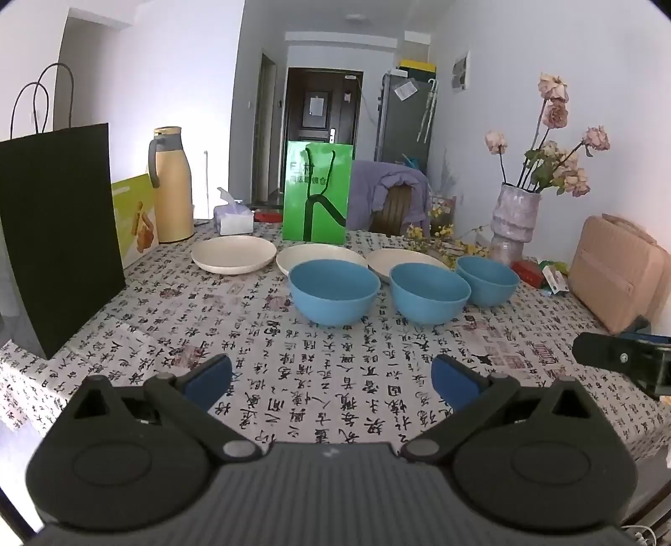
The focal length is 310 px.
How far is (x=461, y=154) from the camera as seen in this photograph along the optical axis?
223.6cm

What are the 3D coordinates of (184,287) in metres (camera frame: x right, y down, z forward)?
(-0.305, 0.016, 0.597)

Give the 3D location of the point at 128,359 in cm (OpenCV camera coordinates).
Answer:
(-30.7, 12.0, 38.8)

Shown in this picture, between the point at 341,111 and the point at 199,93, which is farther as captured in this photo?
the point at 341,111

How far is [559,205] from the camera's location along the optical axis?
1038mm

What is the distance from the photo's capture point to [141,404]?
0.249 feet

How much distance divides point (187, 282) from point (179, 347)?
0.218 metres

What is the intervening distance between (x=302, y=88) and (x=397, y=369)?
5369 millimetres

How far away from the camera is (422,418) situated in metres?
0.360

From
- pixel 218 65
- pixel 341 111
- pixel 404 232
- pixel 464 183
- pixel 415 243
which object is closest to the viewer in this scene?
pixel 415 243

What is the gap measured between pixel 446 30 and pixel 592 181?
9.358 ft

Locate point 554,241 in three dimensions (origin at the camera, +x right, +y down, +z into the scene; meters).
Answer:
(0.943, -0.163, 1.083)

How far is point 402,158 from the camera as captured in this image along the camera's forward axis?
3185 millimetres

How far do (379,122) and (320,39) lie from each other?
225.3 cm

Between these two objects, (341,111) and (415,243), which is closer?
(415,243)

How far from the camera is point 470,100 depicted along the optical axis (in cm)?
199.3

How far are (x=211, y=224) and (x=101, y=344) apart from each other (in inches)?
25.76

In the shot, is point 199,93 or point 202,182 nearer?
point 199,93

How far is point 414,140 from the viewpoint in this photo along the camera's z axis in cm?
317.4

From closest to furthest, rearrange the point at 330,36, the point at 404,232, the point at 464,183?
the point at 404,232 → the point at 464,183 → the point at 330,36

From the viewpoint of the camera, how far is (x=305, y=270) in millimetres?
571

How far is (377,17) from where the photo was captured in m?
3.018

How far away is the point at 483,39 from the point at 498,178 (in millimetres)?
1183
